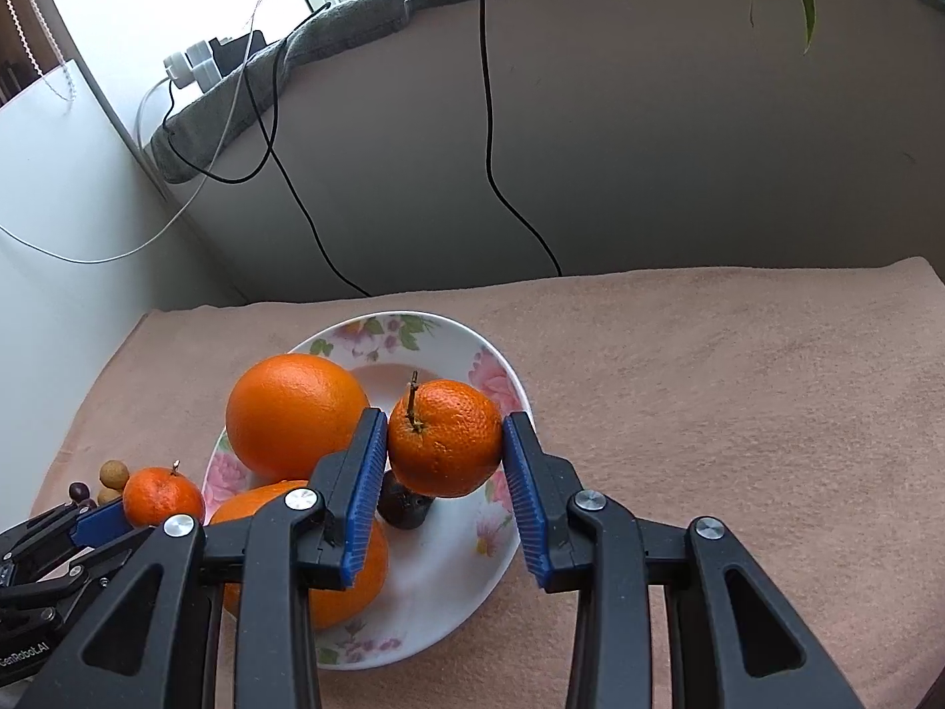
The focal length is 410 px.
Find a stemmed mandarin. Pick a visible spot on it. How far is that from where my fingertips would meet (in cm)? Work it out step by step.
Where the fingertips would meet: pixel (443, 430), depth ≈ 12.9 cm
Stemmed mandarin: pixel (445, 437), depth ≈ 11.0 cm
Ahead = object depth - fingertip depth = 11.0 - 12.9 = -1.9 cm
Right of the fingertips ≈ 0.0 cm
Down from the fingertips ≈ -0.4 cm
Distance = √(ahead² + right² + down²) = √((-1.9)² + 0.0² + (-0.4)²) = 1.9 cm
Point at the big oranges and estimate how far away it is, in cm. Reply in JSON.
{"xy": [295, 414], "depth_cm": 16.0}
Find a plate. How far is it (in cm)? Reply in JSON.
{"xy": [491, 377], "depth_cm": 17.5}
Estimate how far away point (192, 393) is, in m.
0.30
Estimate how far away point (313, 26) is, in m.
0.28
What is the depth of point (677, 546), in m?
0.07
